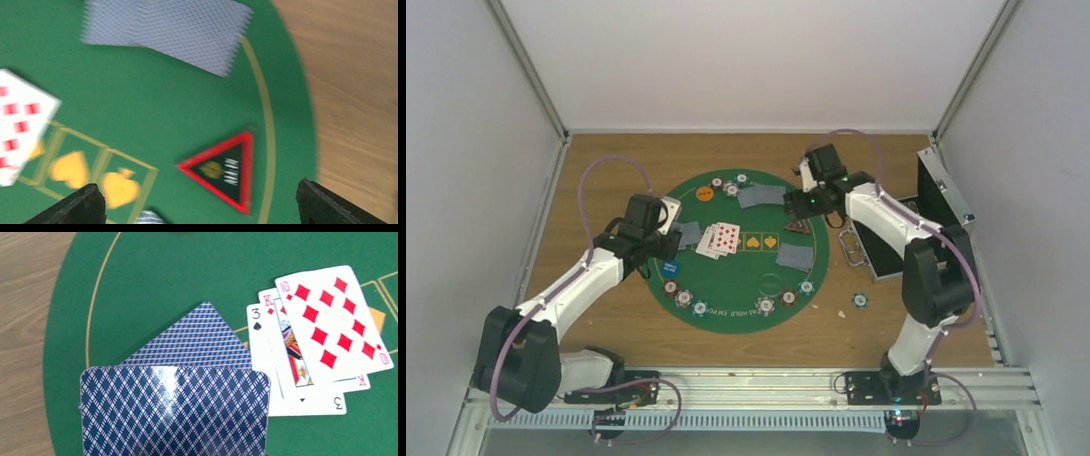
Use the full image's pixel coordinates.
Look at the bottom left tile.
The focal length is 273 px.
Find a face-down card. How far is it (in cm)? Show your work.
Pixel: (175, 455)
Opposite edges: (83, 448), (263, 448)
Size in pixels = 263 − 83 = 180 px
Real size ≈ 5.2 cm
Depth = focal length × real size / size in pixels = 273 × 5.2 / 180 = 7.9 cm
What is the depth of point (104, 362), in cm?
20.8
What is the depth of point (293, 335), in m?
0.194
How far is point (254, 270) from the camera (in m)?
0.214
